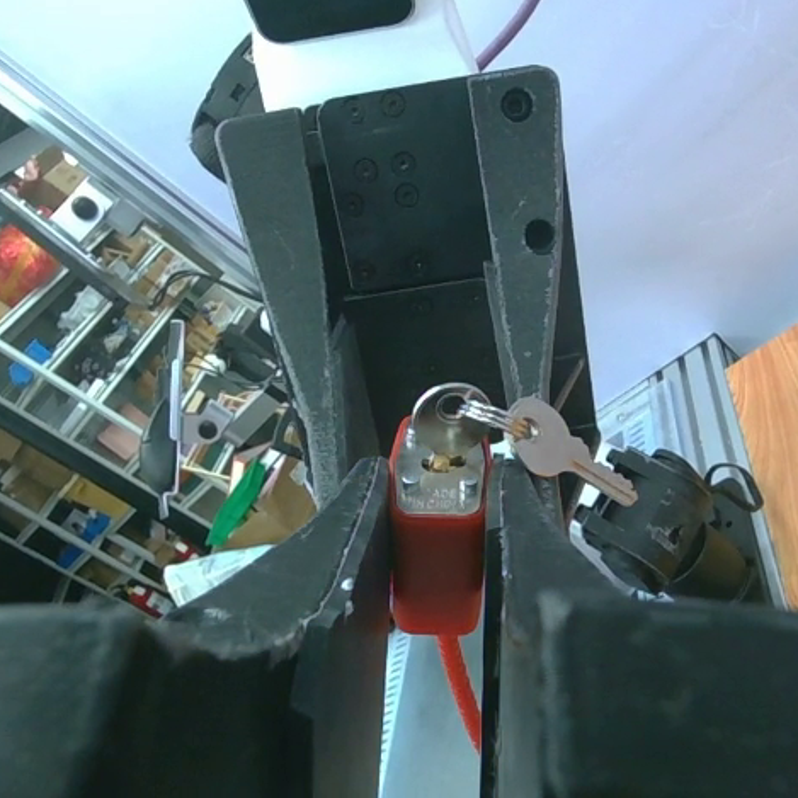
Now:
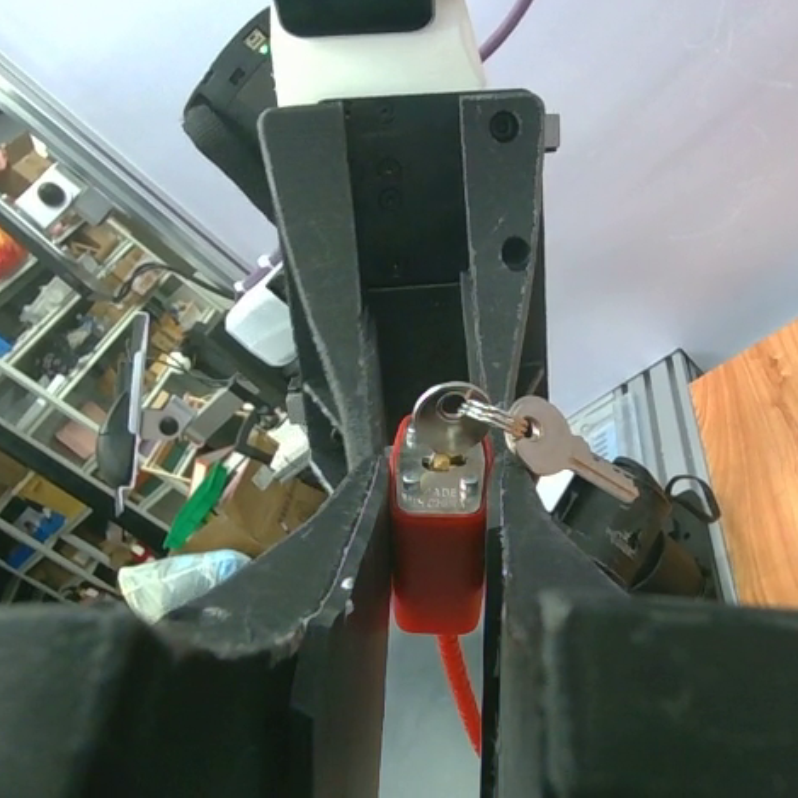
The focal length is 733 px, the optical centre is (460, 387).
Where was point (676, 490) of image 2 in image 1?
[716, 479]
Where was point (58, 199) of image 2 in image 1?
[91, 213]
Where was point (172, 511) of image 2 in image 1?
[213, 508]
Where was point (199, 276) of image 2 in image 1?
[228, 279]
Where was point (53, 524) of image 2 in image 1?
[99, 525]
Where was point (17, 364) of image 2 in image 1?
[58, 371]
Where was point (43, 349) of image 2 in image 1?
[81, 354]
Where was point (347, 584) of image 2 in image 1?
on the gripper
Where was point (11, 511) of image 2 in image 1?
[58, 513]
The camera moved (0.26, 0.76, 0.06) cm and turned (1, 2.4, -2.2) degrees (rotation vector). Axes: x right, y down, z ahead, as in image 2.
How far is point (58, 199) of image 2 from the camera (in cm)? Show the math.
Match in image 1: (91, 213)
Lens distortion: small
Corrected for the turn = (91, 213) rotated by (-1, -2.4, 2.2) degrees = (60, 208)
Disparity in y = 208 - 199 = 9 px, too small to triangulate
Depth ≈ 73.5 cm
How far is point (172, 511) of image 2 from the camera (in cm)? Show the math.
Match in image 1: (213, 508)
Lens distortion: small
Corrected for the turn = (213, 508) rotated by (-1, -2.4, 2.2) degrees = (173, 513)
Disparity in y = 513 - 511 = 2 px, too small to triangulate
Depth ≈ 400.2 cm
